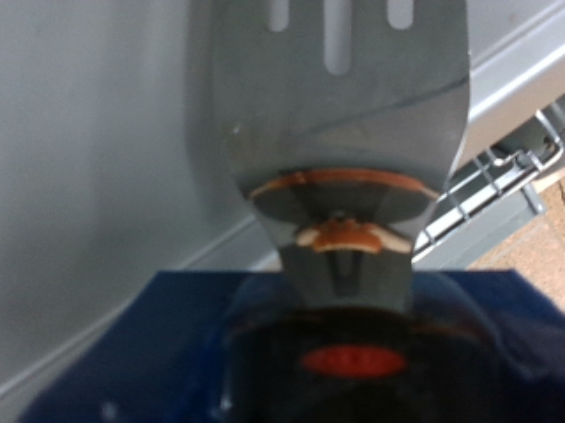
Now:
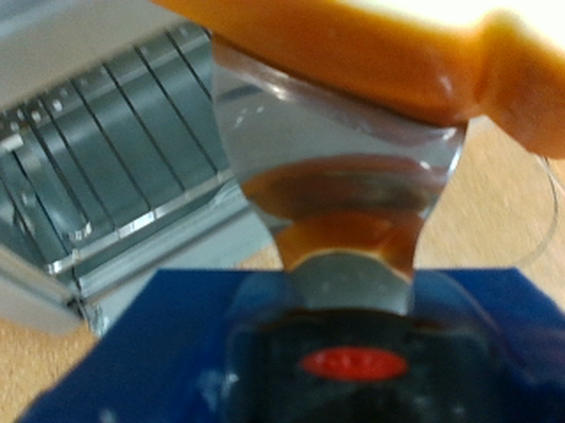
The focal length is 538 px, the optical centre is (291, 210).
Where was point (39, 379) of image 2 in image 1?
out of view
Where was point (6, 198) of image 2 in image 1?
out of view
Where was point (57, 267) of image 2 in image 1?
out of view
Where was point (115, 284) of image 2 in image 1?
out of view
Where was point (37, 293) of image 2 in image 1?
out of view
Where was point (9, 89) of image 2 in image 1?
out of view
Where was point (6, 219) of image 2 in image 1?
out of view
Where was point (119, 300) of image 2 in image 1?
out of view
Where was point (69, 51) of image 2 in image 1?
out of view
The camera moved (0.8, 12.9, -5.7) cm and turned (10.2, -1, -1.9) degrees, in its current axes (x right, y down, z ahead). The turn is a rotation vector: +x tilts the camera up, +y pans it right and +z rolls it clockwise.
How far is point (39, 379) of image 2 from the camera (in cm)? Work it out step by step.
In image 1: out of view, so can't triangulate
Depth ≈ 35.5 cm
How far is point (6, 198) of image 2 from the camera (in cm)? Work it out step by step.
In image 1: out of view, so can't triangulate
Depth ≈ 24.7 cm
